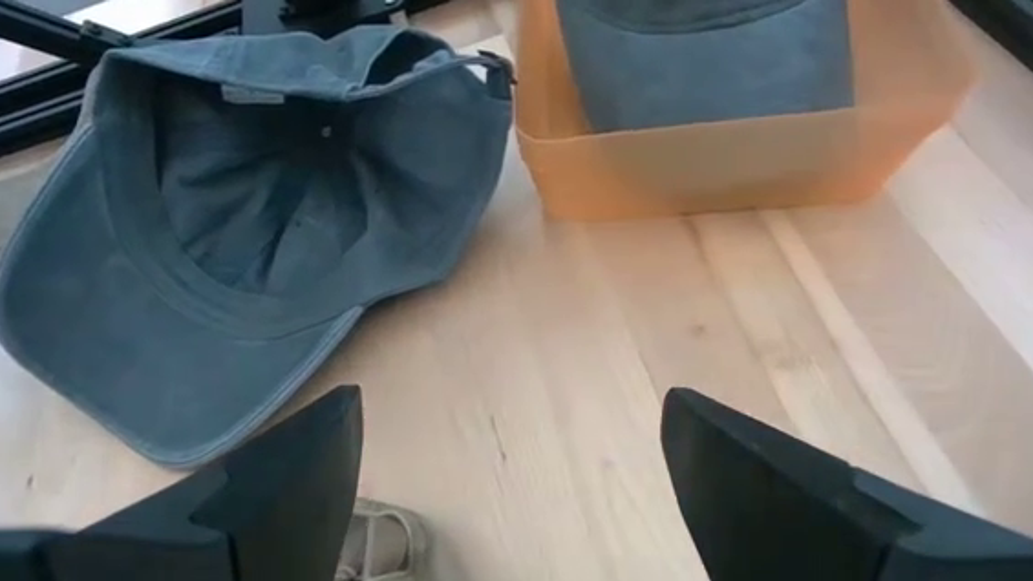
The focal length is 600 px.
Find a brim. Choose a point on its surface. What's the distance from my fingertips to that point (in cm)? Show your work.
Where the fingertips would meet: at (512, 428), depth ≈ 10.9 cm
Brim: at (178, 380), depth ≈ 31.7 cm
Forward = object depth - fingertip depth = 31.7 - 10.9 = 20.8 cm
Right of the fingertips ≈ -15.8 cm
Down from the fingertips ≈ 1.0 cm
Distance = sqrt(forward^2 + right^2 + down^2) = sqrt(20.8^2 + (-15.8)^2 + 1.0^2) = 26.1 cm
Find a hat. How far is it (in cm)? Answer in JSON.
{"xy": [264, 194], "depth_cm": 35.0}
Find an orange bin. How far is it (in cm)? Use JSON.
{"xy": [812, 158], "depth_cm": 26.8}
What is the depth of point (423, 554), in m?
0.241
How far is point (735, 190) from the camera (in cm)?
29.0
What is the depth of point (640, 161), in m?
0.275
